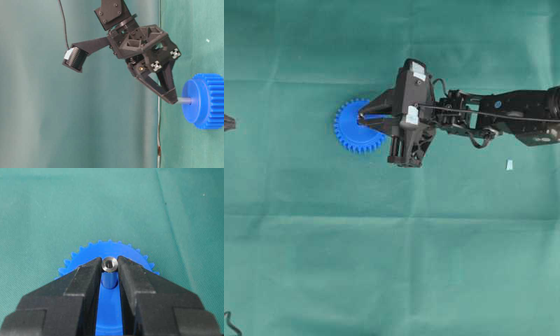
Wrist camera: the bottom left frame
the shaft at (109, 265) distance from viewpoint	16.2 cm.
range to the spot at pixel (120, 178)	24.8 cm.
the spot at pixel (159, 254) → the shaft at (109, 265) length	7.3 cm.
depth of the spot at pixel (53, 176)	24.4 cm.
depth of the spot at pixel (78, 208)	22.7 cm.
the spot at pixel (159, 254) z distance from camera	22.0 cm.
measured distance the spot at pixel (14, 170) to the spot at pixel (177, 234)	17.4 cm.
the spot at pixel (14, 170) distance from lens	24.4 cm.
